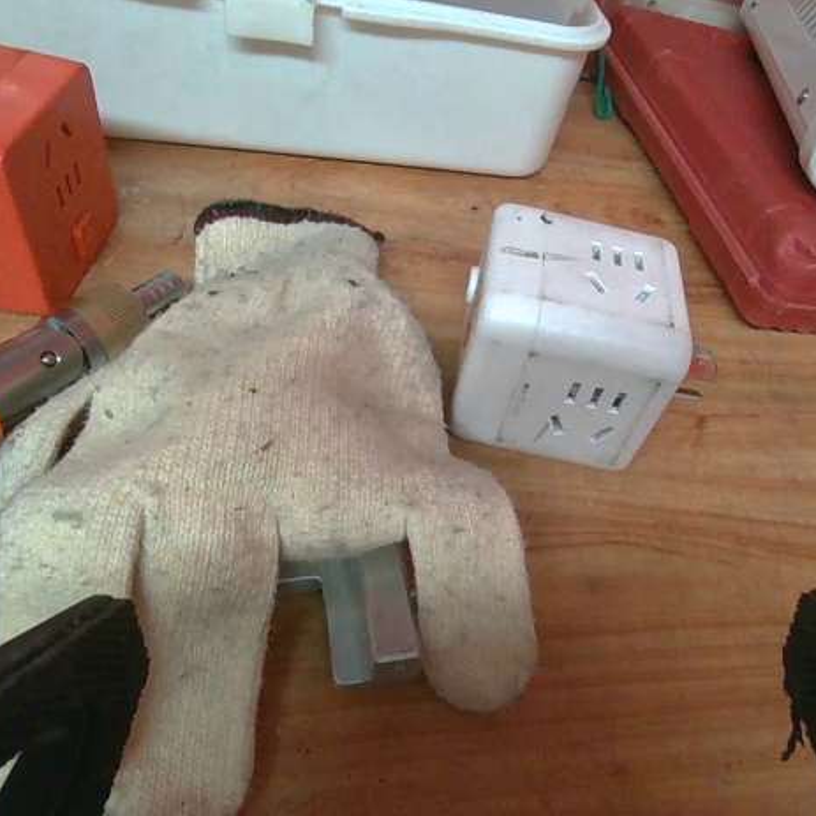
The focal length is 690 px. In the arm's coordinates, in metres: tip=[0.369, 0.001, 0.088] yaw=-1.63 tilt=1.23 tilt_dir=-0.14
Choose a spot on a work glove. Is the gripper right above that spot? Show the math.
Work glove: at (265, 427)
Going straight down, the gripper lands at: (395, 771)
Error right in the picture ~ -0.038 m
Error up in the picture ~ 0.055 m
Picture right, in the arm's axes = (cos(yaw), sin(yaw)) = (cos(-1.63), sin(-1.63)) = (-0.059, -0.998)
Picture up, in the arm's axes = (-sin(yaw), cos(yaw)) = (0.998, -0.059)
Move = error right * picture right + error up * picture up = -0.038 * (-0.059, -0.998) + 0.055 * (0.998, -0.059) = (0.057, 0.035) m
Target = tip + move = (0.369, 0.001) + (0.057, 0.035) = (0.426, 0.036) m
Distance to move = sqrt(0.057**2 + 0.035**2) = 0.067 m
Lined up (within 0.02 m)? 0.067 >= 0.02, so no
